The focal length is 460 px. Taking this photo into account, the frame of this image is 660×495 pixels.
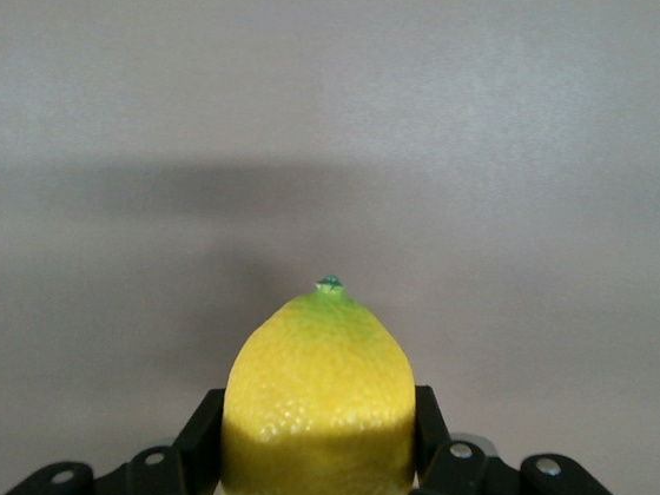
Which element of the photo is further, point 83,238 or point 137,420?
point 137,420

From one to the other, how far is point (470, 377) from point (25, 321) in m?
0.266

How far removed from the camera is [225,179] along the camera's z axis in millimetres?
252

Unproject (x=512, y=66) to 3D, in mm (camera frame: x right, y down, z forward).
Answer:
(95, -94, 230)

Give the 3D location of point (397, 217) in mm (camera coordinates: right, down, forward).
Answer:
(37, -17, 249)

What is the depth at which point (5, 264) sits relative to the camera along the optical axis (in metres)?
0.271

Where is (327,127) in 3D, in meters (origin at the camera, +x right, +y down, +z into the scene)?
(-0.001, -0.064, 0.243)

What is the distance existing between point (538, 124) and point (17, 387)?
1.119 feet

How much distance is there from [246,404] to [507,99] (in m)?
0.199

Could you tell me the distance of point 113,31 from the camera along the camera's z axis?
0.788 feet

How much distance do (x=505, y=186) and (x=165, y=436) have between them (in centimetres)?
25.1

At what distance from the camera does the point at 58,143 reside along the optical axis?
0.835ft

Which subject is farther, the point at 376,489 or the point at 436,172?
the point at 436,172

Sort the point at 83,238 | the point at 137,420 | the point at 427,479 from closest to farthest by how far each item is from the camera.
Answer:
1. the point at 427,479
2. the point at 83,238
3. the point at 137,420

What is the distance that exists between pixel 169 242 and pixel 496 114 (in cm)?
19.3

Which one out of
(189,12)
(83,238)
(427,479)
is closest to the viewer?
(427,479)

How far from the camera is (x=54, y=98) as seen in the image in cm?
25.0

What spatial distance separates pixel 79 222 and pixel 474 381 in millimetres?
245

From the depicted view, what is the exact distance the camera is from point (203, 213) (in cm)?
25.7

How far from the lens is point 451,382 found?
26.7cm

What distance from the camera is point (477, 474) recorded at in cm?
10.3

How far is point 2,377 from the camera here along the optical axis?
28.7cm
